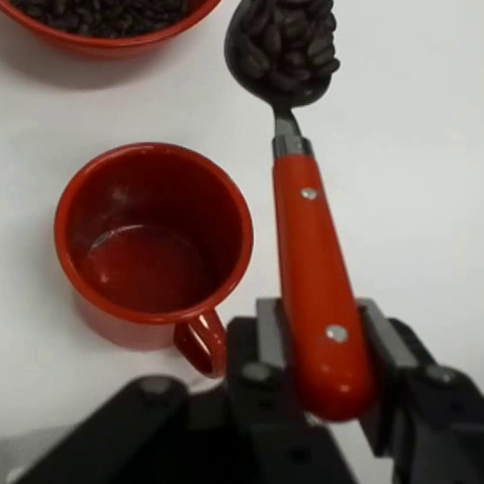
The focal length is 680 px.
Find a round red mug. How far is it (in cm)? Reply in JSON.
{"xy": [151, 213], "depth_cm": 38.4}
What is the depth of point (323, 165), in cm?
43.2
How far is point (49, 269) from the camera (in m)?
0.388
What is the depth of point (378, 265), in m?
0.410
